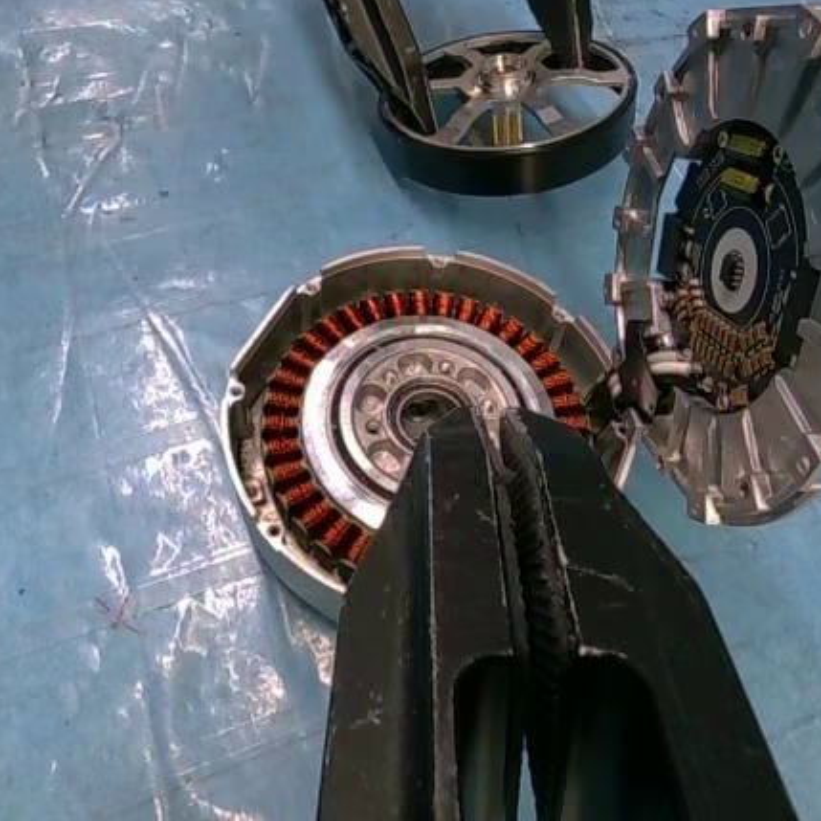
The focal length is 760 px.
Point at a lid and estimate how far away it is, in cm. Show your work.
Pixel: (764, 289)
Endpoints: (758, 8), (758, 521)
Apparent span = 521 - 8 = 513 px
Real span: about 8.7 cm
Distance from the camera = focal length * real span / apparent span = 760 * 8.7 / 513 = 12.9 cm
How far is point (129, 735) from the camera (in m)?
0.158
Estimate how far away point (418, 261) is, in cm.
19.2
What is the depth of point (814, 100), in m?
0.117
